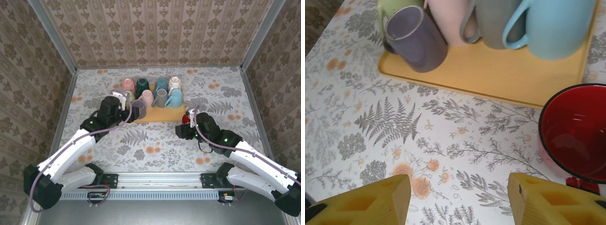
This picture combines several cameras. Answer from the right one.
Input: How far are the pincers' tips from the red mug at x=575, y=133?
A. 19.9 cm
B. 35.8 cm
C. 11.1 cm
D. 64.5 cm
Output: A
